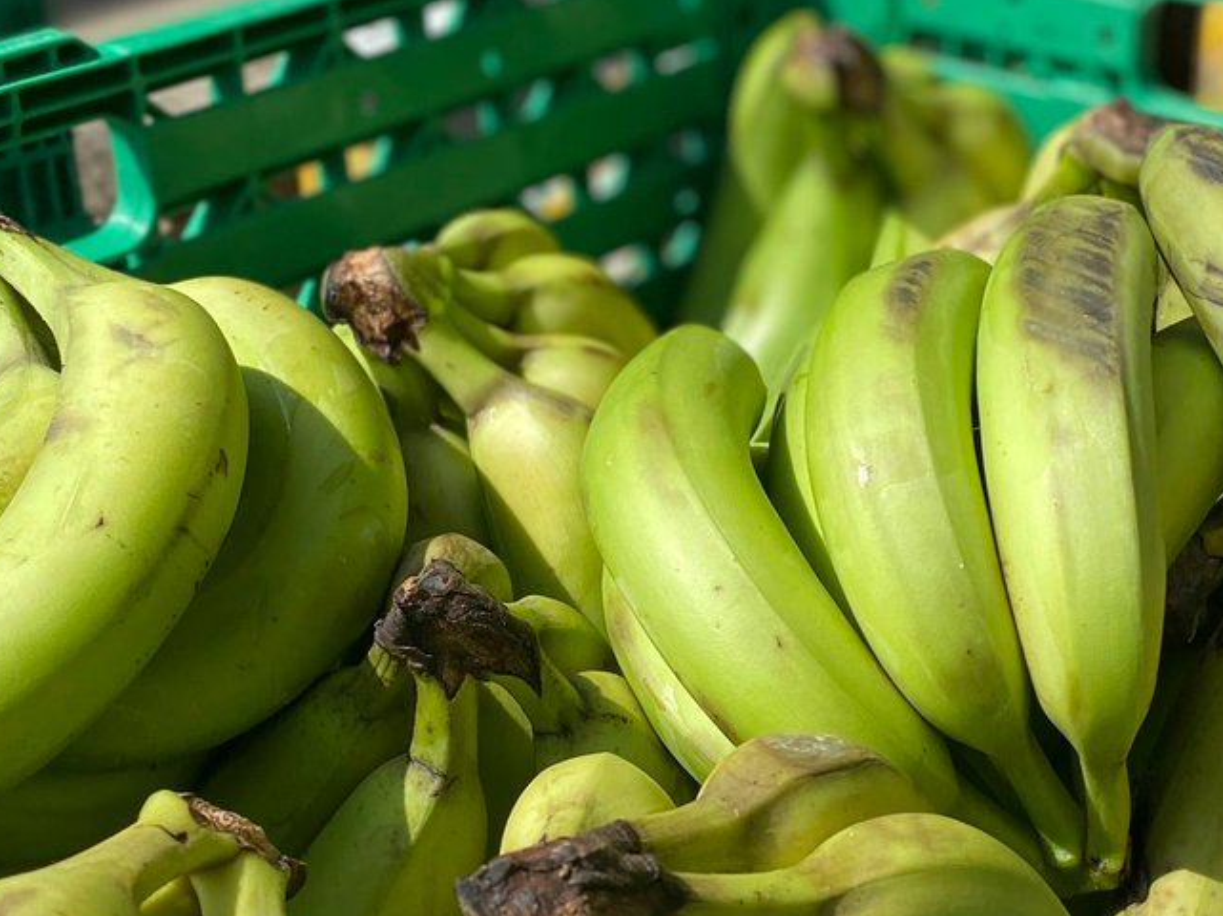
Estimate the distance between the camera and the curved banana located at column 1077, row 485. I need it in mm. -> 735 mm
